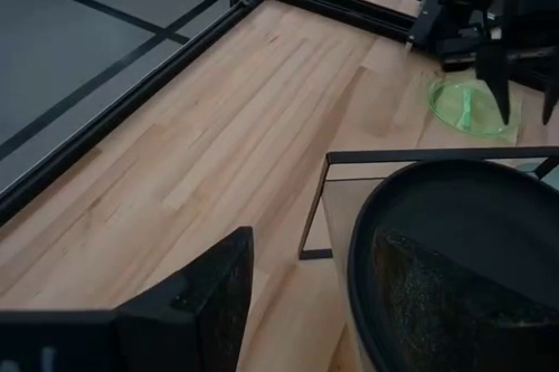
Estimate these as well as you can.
The black plate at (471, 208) — how far ahead of the fingertips along the approach axis?
About 146 mm along the axis.
Does reaching the black plate mean moving the hand left or right?
Easy: right.
